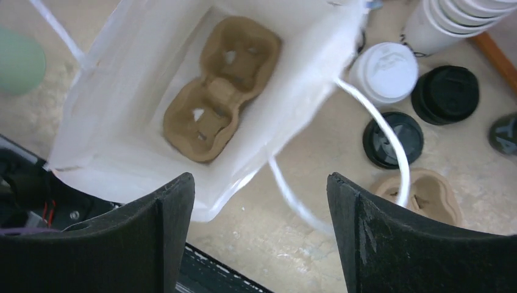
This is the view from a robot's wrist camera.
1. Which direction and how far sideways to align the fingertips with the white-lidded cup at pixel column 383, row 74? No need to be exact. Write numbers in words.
Eighteen centimetres to the right.
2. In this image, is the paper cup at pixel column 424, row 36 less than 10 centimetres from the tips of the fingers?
No.
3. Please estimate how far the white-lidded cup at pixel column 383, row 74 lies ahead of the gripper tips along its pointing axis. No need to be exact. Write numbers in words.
Twenty-four centimetres.
